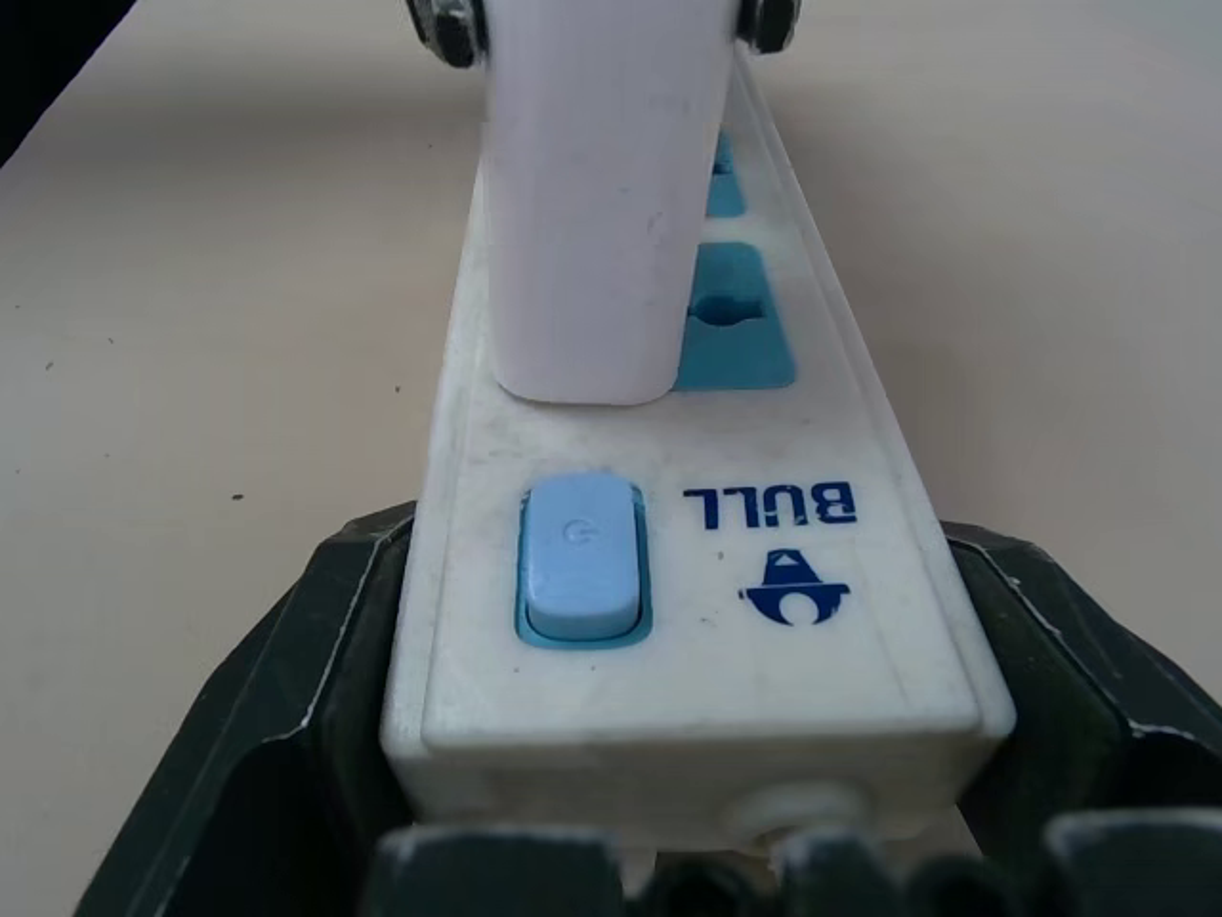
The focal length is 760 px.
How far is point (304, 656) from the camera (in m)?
0.061
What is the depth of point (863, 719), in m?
0.063
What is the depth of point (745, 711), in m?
0.064
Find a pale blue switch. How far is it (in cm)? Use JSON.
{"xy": [579, 520], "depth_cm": 7.3}
